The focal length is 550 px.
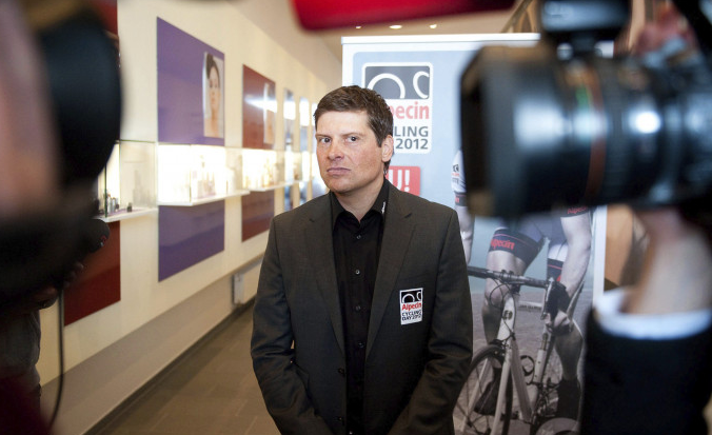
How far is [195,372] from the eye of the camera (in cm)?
418

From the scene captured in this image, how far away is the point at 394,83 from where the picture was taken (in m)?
2.40

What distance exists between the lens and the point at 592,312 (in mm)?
556

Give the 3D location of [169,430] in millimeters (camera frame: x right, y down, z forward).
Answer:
(-1097, 1250, 3281)

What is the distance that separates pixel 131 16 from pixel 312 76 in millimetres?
5858

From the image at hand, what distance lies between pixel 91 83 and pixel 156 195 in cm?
317

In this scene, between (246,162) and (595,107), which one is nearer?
(595,107)

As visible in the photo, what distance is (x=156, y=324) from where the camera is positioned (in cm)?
393

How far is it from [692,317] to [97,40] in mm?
584

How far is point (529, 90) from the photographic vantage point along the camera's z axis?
0.45 m

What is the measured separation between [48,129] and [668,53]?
55 cm

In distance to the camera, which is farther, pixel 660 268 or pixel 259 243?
pixel 259 243

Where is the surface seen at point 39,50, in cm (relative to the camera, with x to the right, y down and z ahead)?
(-22, -12, 38)

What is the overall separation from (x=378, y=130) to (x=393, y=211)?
0.83ft

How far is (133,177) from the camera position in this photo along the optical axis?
3.17 metres

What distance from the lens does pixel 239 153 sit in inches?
200

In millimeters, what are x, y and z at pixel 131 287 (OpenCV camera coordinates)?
(-1319, 408, 3278)

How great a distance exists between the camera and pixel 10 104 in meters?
0.36

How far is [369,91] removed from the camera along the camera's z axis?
1.72 m

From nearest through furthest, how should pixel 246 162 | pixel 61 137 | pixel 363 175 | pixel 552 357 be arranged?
pixel 61 137
pixel 363 175
pixel 552 357
pixel 246 162

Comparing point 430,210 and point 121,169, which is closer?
point 430,210

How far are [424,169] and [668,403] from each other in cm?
195

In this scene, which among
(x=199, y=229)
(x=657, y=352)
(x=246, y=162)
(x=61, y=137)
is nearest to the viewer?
(x=61, y=137)
